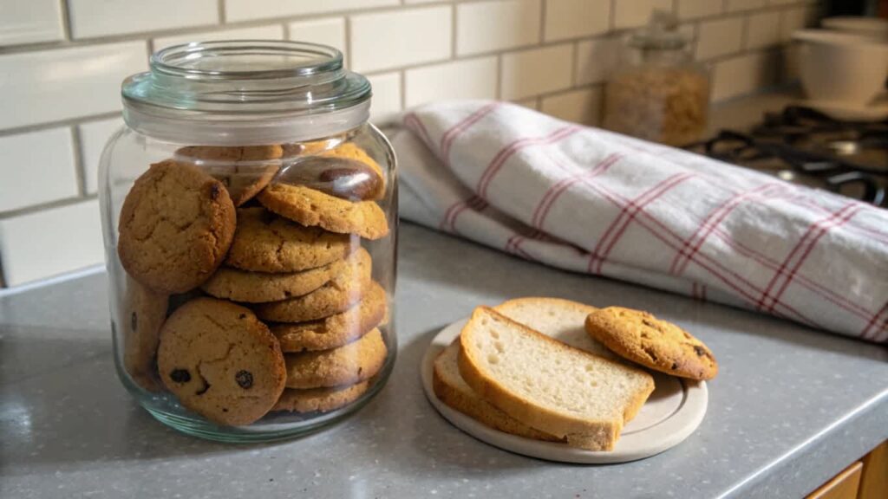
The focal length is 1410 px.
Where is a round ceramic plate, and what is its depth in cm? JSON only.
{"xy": [634, 439], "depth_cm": 77.4}
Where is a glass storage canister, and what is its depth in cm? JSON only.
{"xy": [249, 240], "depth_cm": 74.4}
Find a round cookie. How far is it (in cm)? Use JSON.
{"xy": [268, 283], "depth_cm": 74.2}
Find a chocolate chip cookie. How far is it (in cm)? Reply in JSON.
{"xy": [174, 227], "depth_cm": 74.8}
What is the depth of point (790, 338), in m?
0.929
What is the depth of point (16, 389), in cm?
83.0
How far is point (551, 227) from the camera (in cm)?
103.6
